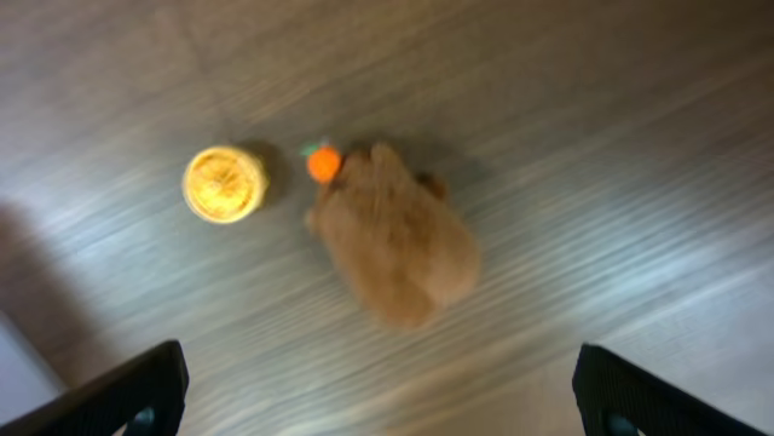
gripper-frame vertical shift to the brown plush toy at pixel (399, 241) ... 2.9 cm down
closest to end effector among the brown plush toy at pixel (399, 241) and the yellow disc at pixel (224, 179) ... brown plush toy
